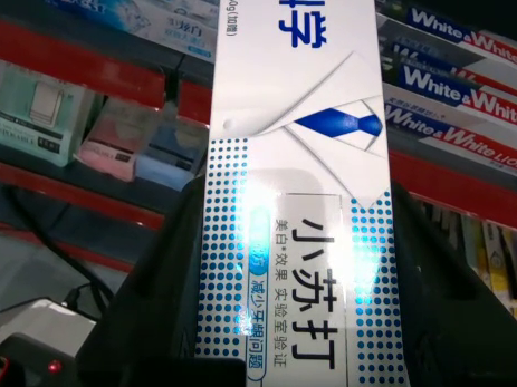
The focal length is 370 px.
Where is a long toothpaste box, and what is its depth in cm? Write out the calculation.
Position in the image: (475, 122)
Endpoints: (456, 154), (481, 86)
Size in pixels = sqrt((481 - 456)^2 + (154 - 86)^2) = 72 px
Physical size: about 6.3 cm
Depth = focal length * physical size / size in pixels = 370 * 6.3 / 72 = 32.4 cm
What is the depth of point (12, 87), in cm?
70.0
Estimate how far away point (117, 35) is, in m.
0.356
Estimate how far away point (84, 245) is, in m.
1.076
